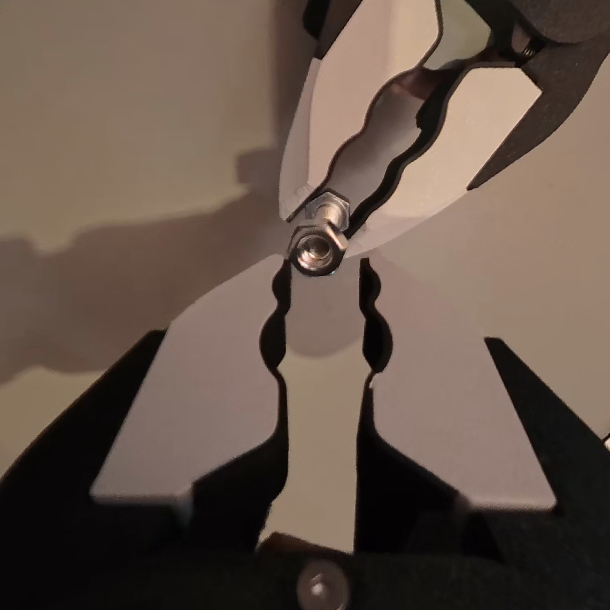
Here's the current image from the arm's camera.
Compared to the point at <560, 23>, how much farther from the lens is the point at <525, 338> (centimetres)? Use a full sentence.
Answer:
In this image, the point at <525, 338> is behind the point at <560, 23> by roughly 18.7 centimeters.
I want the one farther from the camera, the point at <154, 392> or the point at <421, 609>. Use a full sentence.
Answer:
Between the point at <154, 392> and the point at <421, 609>, the greater distance from the camera belongs to the point at <154, 392>.
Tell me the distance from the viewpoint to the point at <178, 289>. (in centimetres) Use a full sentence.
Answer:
The distance from the camera to the point at <178, 289> is 29.1 centimeters.
